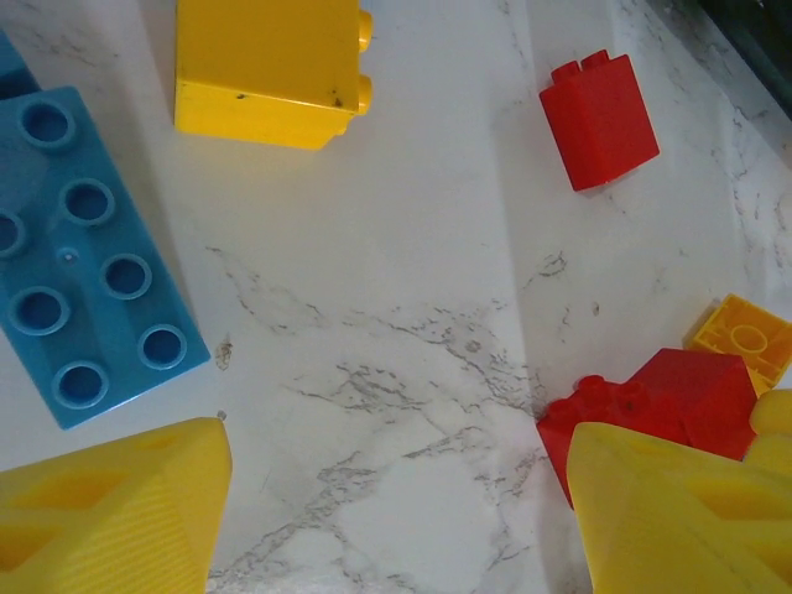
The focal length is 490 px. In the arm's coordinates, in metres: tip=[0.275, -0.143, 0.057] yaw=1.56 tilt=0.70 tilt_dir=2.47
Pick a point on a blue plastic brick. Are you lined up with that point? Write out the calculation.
Blue plastic brick: at (100, 328)
Going straight down, the gripper lands at: (321, 401)
Error right in the image ~ -0.053 m
Error up in the image ~ 0.022 m
Image right, in the arm's axes = (cos(yaw), sin(yaw)) = (cos(1.56), sin(1.56)) = (0.011, 1.000)
Image up, in the arm's axes = (-sin(yaw), cos(yaw)) = (-1.000, 0.011)
Move = error right * image right + error up * image up = -0.053 * (0.011, 1.000) + 0.022 * (-1.000, 0.011) = (-0.023, -0.053) m
Target = tip + move = (0.275, -0.143) + (-0.023, -0.053) = (0.252, -0.196) m
Distance to move = sqrt((-0.023)**2 + (-0.053)**2) = 0.058 m
Lined up (within 0.02 m)? 0.058 >= 0.02, so no
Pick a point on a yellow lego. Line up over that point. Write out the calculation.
Yellow lego: at (267, 73)
Going straight down, the gripper lands at: (321, 401)
Error right in the image ~ -0.023 m
Error up in the image ~ 0.076 m
Image right, in the arm's axes = (cos(yaw), sin(yaw)) = (cos(1.56), sin(1.56)) = (0.011, 1.000)
Image up, in the arm's axes = (-sin(yaw), cos(yaw)) = (-1.000, 0.011)
Move = error right * image right + error up * image up = -0.023 * (0.011, 1.000) + 0.076 * (-1.000, 0.011) = (-0.076, -0.022) m
Target = tip + move = (0.275, -0.143) + (-0.076, -0.022) = (0.199, -0.165) m
Distance to move = sqrt((-0.076)**2 + (-0.022)**2) = 0.079 m
Lined up before the move (within 0.02 m)? 0.079 >= 0.02, so no
